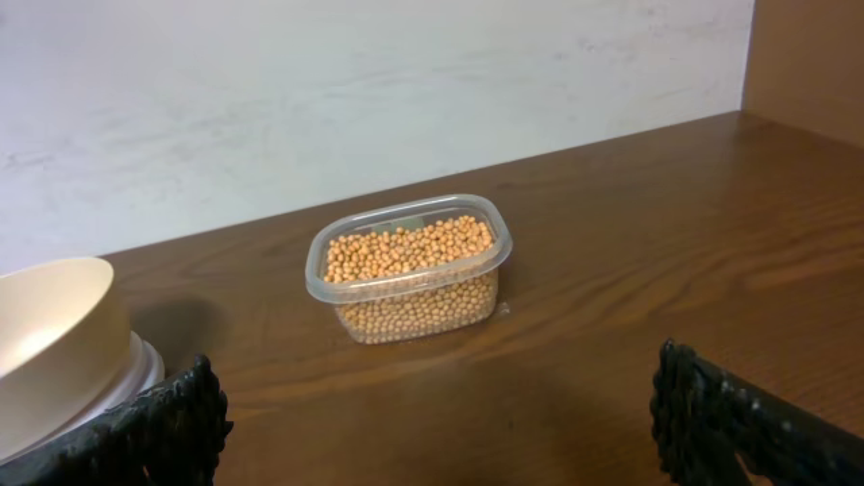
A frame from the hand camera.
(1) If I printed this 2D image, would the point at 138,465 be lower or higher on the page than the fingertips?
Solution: Lower.
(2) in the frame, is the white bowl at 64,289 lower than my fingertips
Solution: No.
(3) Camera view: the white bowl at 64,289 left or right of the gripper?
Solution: left
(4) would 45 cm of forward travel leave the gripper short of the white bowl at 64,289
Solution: No.
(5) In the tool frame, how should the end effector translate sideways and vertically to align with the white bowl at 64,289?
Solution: Left by 29.8 cm; down by 11.2 cm.
